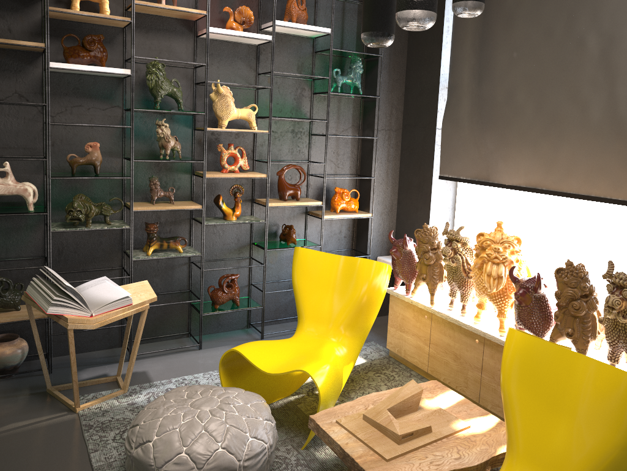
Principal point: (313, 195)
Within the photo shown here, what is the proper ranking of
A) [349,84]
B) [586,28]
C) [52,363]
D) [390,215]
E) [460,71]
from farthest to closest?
[390,215], [349,84], [460,71], [52,363], [586,28]

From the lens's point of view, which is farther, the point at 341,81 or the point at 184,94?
the point at 341,81

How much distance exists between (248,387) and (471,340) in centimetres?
137

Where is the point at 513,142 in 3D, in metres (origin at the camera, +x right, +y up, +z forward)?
(1.36, 0.37, 3.70)

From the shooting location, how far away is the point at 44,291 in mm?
3050

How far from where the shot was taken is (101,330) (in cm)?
389

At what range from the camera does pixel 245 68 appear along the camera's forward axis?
418 centimetres

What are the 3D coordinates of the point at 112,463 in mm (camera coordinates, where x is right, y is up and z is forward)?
(-965, -1283, 2606)

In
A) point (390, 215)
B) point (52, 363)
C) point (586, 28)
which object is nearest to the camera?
point (586, 28)

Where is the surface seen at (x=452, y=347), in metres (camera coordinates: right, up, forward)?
(0.88, -0.95, 3.42)

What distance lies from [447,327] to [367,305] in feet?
1.96

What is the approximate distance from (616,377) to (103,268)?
10.6 ft

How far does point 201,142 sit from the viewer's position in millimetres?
4078

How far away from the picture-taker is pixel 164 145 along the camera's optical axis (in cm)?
371

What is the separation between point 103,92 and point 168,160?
64 cm

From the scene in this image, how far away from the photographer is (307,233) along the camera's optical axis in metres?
4.63

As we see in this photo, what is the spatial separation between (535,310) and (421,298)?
3.28ft

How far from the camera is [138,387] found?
336cm

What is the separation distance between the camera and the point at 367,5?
194 cm

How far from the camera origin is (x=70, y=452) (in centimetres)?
269

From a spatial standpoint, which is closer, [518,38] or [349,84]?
[518,38]

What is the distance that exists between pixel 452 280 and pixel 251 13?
2372mm

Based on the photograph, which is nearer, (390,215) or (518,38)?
(518,38)
